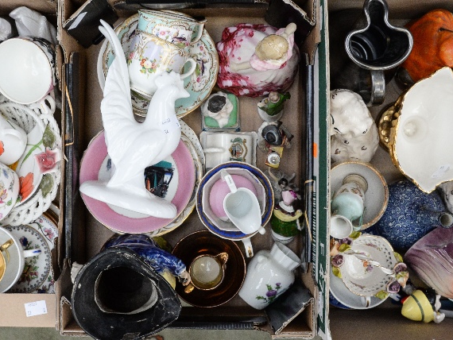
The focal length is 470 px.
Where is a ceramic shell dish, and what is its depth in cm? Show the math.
Position in the image: (431, 129)
Opposite edges: (418, 187), (445, 67)
Apparent span = sqrt((445 - 418)^2 + (187 - 67)^2) = 123 px
True span: about 15.0 cm
Depth = focal length * true span / apparent span = 470 * 15.0 / 123 = 57.3 cm
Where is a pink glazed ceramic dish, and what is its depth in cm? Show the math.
Position in the image: (131, 222)
Opposite edges: (79, 181), (192, 190)
Apparent span = sqrt((192 - 79)^2 + (190 - 181)^2) = 113 px
True span: about 14.5 cm
Depth = focal length * true span / apparent span = 470 * 14.5 / 113 = 60.3 cm
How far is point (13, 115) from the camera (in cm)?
65.0
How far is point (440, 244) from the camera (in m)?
0.599
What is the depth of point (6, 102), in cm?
64.6
